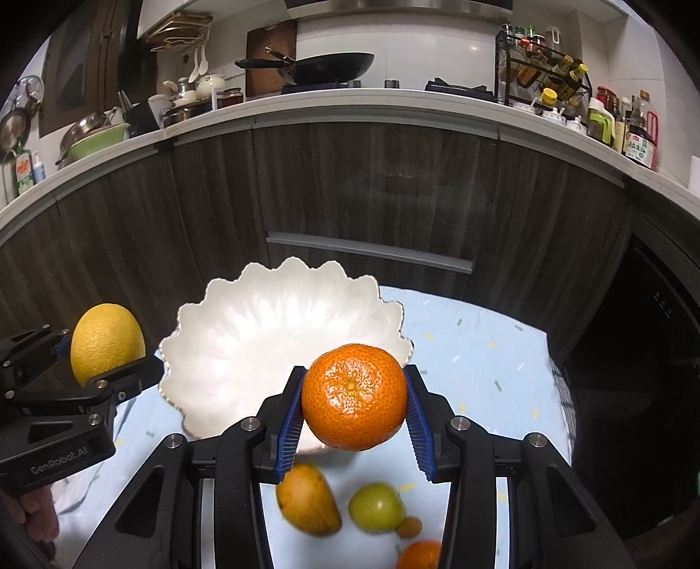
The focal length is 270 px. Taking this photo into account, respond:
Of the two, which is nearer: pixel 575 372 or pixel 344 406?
pixel 344 406

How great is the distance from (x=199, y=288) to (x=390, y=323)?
0.967m

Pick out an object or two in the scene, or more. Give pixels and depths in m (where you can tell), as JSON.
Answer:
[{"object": "pale blue cloth", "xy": [473, 363], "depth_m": 0.322}, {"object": "green fruit", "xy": [376, 506], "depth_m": 0.164}, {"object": "lemon", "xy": [107, 342]}, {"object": "orange mandarin", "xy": [353, 396], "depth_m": 0.090}, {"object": "yellow-orange mango", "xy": [309, 499], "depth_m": 0.175}]

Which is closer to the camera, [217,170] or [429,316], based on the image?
[429,316]

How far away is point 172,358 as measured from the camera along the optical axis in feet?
0.826

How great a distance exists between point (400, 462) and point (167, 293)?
3.155 feet

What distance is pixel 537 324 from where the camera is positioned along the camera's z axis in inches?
25.90

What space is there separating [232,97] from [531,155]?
118.9 centimetres

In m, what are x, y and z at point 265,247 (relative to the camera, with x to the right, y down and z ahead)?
(-0.272, -0.170, 0.786)

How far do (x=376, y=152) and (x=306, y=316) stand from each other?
400 millimetres

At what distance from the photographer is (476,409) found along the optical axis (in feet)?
0.889

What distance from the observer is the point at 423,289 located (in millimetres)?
714

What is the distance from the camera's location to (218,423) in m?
0.232

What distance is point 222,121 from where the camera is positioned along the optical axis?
0.536 meters

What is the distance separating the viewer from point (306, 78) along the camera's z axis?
61.9 cm

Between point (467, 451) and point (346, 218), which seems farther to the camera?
point (346, 218)

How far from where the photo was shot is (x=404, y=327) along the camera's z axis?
378mm

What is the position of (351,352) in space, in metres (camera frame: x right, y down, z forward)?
(-0.001, 0.019, 0.102)
